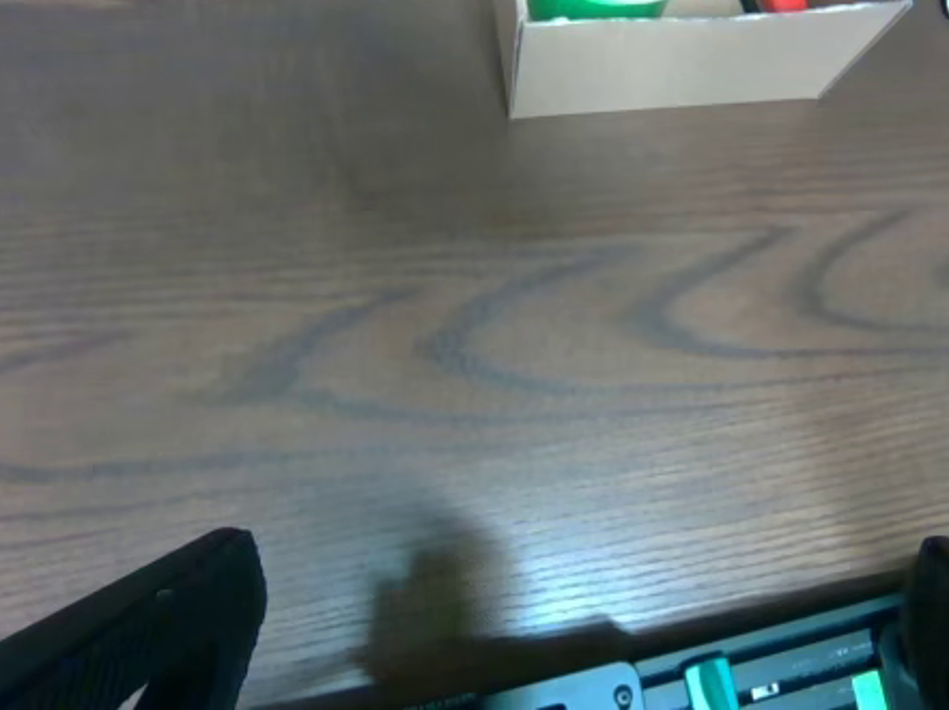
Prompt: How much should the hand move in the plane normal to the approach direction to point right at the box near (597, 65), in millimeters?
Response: Right 8 millimetres, up 35 millimetres.

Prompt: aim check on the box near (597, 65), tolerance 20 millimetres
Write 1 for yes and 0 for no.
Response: 0

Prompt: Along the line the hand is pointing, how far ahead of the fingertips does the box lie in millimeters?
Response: Approx. 294 millimetres.

